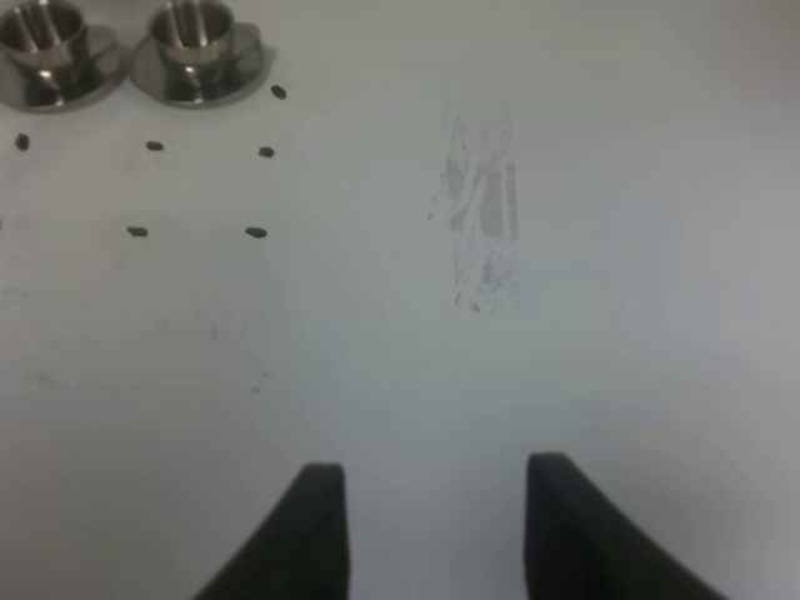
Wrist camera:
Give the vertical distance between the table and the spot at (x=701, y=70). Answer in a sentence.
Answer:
Its height is 0mm.
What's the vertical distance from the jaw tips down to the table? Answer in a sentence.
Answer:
The drop is 235mm.
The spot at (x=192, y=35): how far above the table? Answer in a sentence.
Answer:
It's 23mm up.
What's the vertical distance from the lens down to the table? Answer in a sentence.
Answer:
The camera is at 351mm.
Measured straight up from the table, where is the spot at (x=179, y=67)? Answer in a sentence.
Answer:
It's 25mm up.
